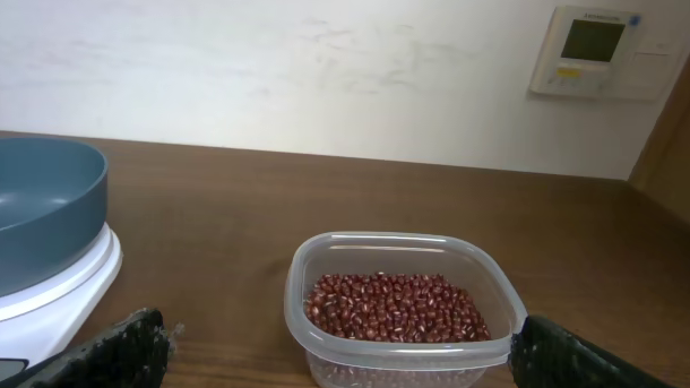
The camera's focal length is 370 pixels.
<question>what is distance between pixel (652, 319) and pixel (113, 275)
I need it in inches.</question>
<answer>20.0 in.</answer>
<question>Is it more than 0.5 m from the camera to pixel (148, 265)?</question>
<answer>Nope.</answer>
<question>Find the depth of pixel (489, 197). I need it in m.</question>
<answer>0.556 m.</answer>
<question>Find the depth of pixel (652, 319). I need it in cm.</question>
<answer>35.5 cm.</answer>
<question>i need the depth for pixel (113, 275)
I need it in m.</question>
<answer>0.321 m.</answer>
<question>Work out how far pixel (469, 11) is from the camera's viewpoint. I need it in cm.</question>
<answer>52.9 cm.</answer>
